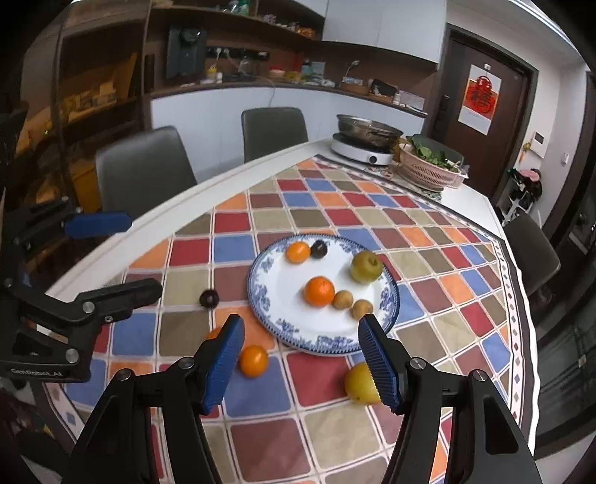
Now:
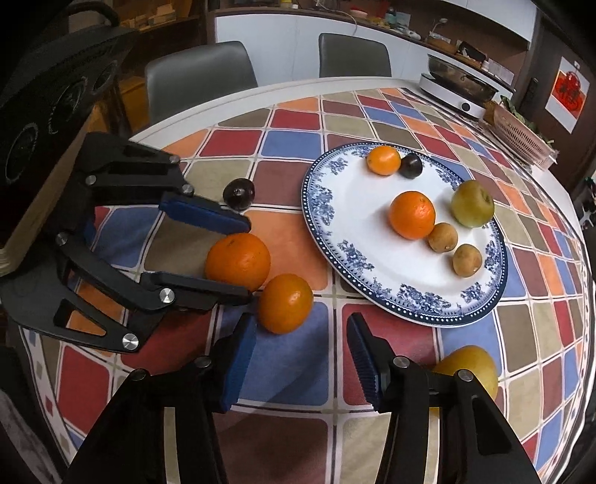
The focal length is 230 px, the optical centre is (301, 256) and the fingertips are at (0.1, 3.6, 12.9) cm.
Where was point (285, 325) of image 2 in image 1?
[256, 373]
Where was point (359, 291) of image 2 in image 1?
[292, 346]
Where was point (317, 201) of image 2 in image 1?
[258, 296]
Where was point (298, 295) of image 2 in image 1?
[260, 355]
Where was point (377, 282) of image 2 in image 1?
[302, 338]
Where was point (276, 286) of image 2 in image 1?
[246, 353]
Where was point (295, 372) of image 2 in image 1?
[268, 395]
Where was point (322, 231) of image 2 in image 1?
[265, 316]
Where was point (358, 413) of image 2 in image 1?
[311, 410]
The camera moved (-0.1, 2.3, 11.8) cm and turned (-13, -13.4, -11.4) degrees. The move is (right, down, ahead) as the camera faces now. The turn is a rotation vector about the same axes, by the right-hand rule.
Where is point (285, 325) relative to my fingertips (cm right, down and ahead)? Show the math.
Same point in image 1: (256, 373)
Lens distortion: too large to triangulate
Estimated depth ~ 12.1 cm
Right of the camera ~ -0.9 cm
Down from the camera ~ 3.8 cm
Offset = (right, down, depth) - fingertips = (-0.9, 3.8, 12.1) - (0.1, 3.6, 12.9) = (-1.0, 0.2, -0.8) cm
Between the fingers? yes
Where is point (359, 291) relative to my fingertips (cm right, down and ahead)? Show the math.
Same point in image 1: (292, 346)
Lens distortion: too large to triangulate
Estimated depth ~ 14.0 cm
Right of the camera = (x - centre x) * depth / focal length = (359 - 301) * 14.0 / 230 = 3.5 cm
Down from the camera = (y - centre y) * depth / focal length = (291 - 256) * 14.0 / 230 = 2.1 cm
Offset = (right, down, depth) - fingertips = (3.5, 2.1, 14.0) - (0.1, 3.6, 12.9) = (3.4, -1.5, 1.1) cm
Between the fingers? maybe
